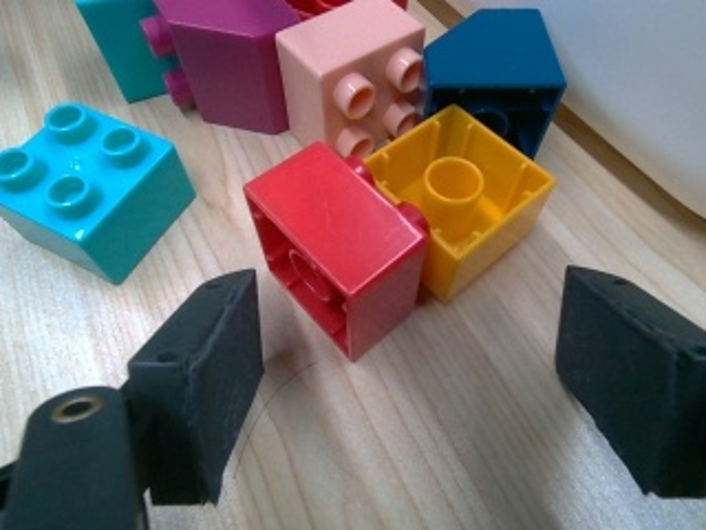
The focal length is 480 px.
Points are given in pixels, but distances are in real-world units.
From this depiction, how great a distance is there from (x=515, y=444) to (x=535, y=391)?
13mm

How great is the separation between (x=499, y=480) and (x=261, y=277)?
0.227ft

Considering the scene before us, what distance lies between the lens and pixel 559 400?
0.334 feet

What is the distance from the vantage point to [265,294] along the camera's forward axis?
0.379 feet

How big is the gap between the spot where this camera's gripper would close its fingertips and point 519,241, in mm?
34

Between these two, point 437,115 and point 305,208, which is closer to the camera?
point 305,208

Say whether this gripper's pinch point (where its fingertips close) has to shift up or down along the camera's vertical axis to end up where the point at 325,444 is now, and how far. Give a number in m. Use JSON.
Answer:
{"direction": "down", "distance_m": 0.030}

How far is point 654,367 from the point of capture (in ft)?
0.207

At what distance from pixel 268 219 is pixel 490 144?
58 millimetres

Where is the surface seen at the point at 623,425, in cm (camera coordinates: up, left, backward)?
(-2.4, -4.1, -7.1)

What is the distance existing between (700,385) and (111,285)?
0.118 meters

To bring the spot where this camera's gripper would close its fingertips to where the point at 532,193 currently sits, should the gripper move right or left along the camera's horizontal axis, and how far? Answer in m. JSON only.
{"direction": "right", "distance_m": 0.027}

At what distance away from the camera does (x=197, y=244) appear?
0.403 feet

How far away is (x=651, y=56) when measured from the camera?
0.346 ft

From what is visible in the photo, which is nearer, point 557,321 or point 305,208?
point 305,208

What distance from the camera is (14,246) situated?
12.3 cm

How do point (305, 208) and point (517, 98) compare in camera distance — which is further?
point (517, 98)

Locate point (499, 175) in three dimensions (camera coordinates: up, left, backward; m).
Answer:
(0.022, -0.036, -0.116)

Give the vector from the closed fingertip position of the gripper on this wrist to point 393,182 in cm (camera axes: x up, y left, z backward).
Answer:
(2.7, 0.3, -0.6)

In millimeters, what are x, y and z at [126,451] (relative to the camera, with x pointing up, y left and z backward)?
(-20, 24, -51)

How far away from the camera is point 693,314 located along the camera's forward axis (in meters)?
0.112

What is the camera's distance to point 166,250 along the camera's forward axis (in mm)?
122

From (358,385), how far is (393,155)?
0.173 feet

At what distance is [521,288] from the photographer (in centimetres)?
11.6

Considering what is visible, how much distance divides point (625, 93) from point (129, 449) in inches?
4.99
